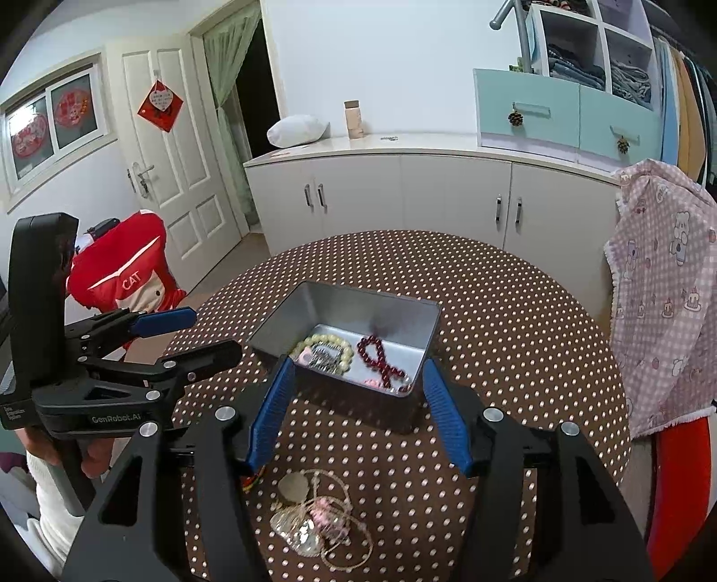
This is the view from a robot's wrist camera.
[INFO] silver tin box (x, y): (287, 318)
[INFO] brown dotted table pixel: (516, 314)
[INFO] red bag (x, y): (126, 278)
